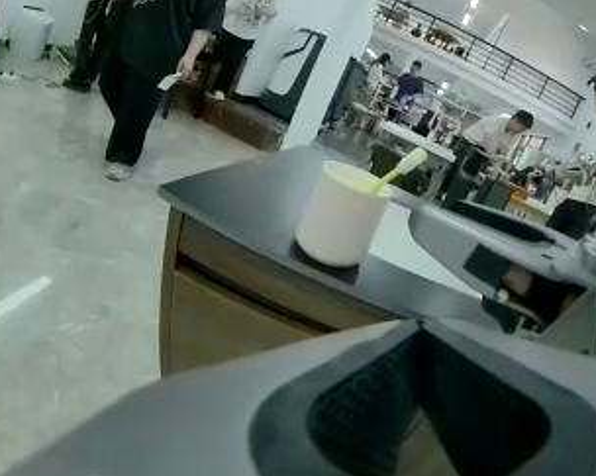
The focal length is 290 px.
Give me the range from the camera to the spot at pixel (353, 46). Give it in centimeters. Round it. 241 centimeters, roughly.
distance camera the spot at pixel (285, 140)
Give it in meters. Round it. The spot at pixel (285, 140) sits about 2.84 meters away.
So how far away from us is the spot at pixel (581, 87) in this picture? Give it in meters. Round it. Depth: 2.19 meters.
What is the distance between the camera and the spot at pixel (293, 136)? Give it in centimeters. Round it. 280 centimeters from the camera.
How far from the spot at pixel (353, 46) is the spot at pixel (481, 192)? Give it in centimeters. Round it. Somewhere around 252 centimeters.
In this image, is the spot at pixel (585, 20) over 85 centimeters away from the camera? yep
